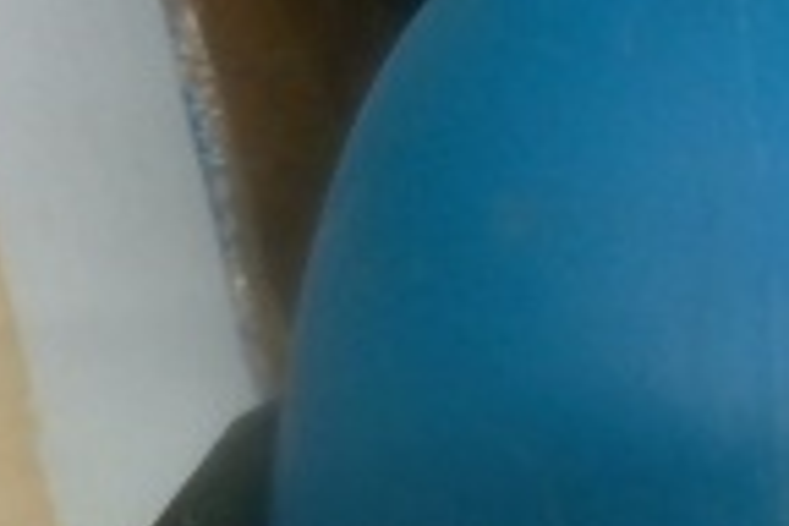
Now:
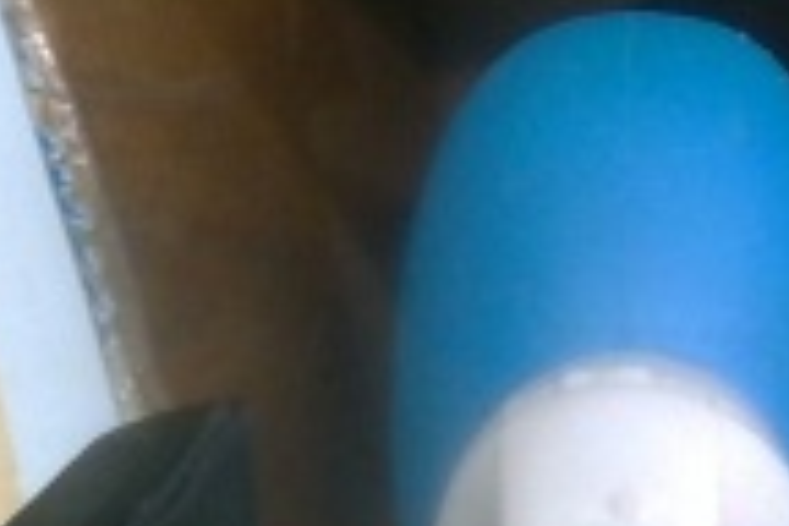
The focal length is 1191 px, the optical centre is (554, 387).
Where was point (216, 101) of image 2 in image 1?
[290, 68]
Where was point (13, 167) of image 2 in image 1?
[34, 113]
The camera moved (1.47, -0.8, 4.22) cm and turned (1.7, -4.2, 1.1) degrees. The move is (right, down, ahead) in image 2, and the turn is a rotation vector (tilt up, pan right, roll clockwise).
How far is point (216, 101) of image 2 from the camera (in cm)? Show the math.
Same point in image 1: (290, 68)
Lens distortion: small
Corrected for the turn = (290, 68) rotated by (-1.7, 4.2, -1.1) degrees = (376, 114)
Shift in x = 376 - 216 = 160 px
Pixels from centre = 376 - 554 = -178 px
Depth = (focal length * move right - pixels from centre * move ahead) / shift = (1191 * 1.47 - (-178) * 4.22) / 160 = (1750.77 - (-751.16)) / 160 = 2501.93 / 160 = 15.6 cm
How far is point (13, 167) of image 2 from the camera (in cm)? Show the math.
Same point in image 1: (34, 113)
Lens distortion: small
Corrected for the turn = (34, 113) rotated by (-1.7, 4.2, -1.1) degrees = (133, 166)
Shift in x = 133 - 13 = 120 px
Pixels from centre = 133 - 554 = -421 px
Depth = (focal length * move right - pixels from centre * move ahead) / shift = (1191 * 1.47 - (-421) * 4.22) / 120 = (1750.77 - (-1776.62)) / 120 = 3527.39 / 120 = 29.4 cm
